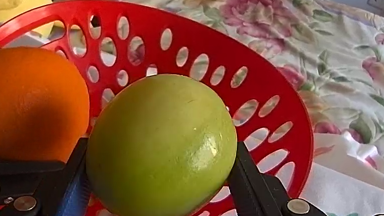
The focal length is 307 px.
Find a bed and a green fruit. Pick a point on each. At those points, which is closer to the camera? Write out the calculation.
Bed: at (293, 34), depth ≈ 91.1 cm
Green fruit: at (162, 149), depth ≈ 8.3 cm
Depths: 8.3 < 91.1
Closer: green fruit
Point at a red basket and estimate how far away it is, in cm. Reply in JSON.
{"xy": [288, 119], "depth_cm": 18.8}
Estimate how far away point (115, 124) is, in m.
0.09
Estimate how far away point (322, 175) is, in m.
0.24
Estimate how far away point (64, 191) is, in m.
0.08
